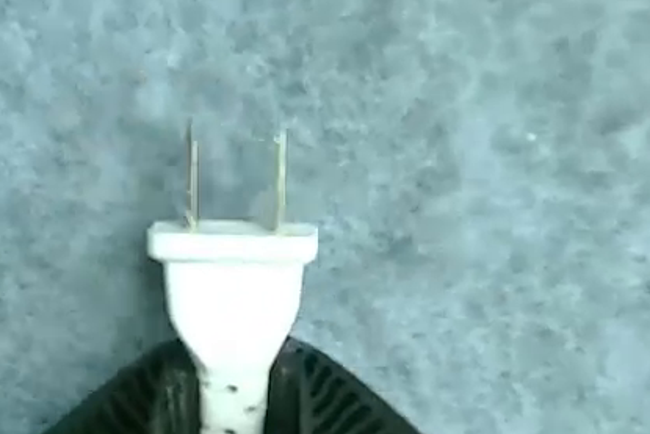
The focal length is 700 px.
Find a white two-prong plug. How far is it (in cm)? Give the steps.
Location: (235, 295)
Opposite edges: (172, 321), (302, 285)
Span in pixels = sqrt((302 - 172)^2 + (321 - 285)^2) = 135 px
Actual span ≈ 2.0 cm
Depth = focal length * actual span / span in pixels = 700 * 2.0 / 135 = 10.4 cm
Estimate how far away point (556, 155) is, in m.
0.108
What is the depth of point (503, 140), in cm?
10.7
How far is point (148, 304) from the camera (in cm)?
12.2
